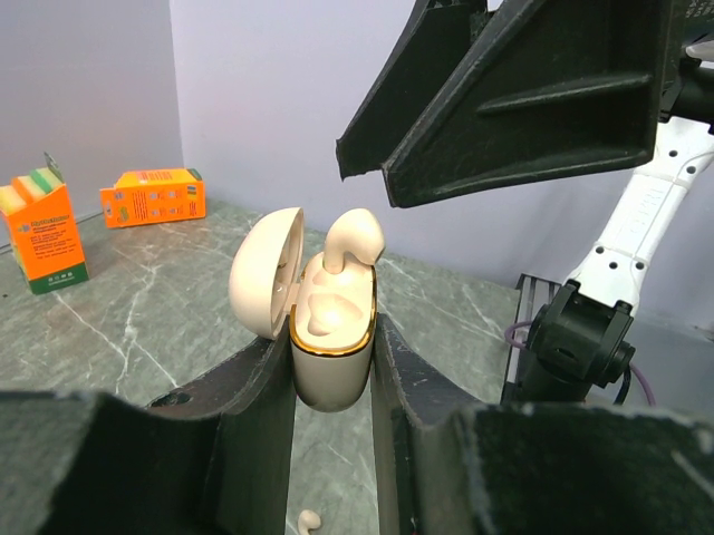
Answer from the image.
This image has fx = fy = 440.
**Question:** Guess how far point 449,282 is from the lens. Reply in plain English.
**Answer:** The estimated depth of point 449,282 from the camera is 700 mm.

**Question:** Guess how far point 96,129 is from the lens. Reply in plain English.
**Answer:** The estimated depth of point 96,129 from the camera is 724 mm.

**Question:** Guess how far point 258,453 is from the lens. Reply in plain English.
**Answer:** The estimated depth of point 258,453 from the camera is 84 mm.

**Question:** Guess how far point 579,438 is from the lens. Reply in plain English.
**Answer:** The estimated depth of point 579,438 from the camera is 33 mm.

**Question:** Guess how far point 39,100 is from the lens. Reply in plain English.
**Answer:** The estimated depth of point 39,100 from the camera is 633 mm.

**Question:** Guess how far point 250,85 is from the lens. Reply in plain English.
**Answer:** The estimated depth of point 250,85 from the camera is 774 mm.

